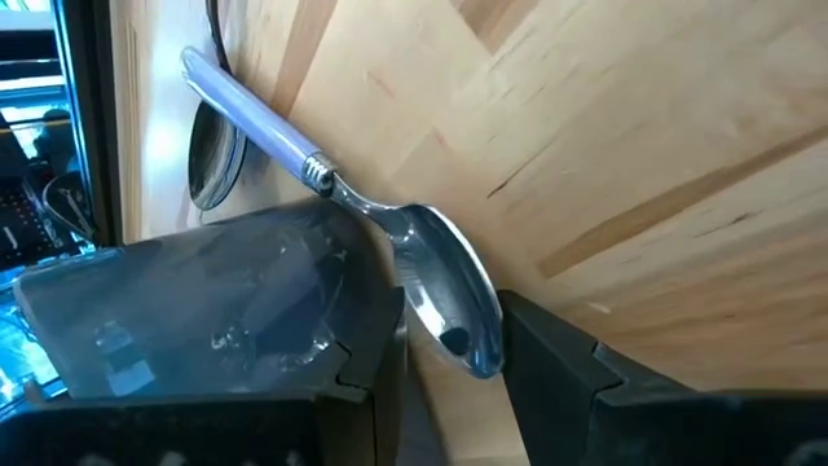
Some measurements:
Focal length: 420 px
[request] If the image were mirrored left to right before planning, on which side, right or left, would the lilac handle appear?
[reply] right
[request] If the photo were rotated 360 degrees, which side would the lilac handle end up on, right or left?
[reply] left
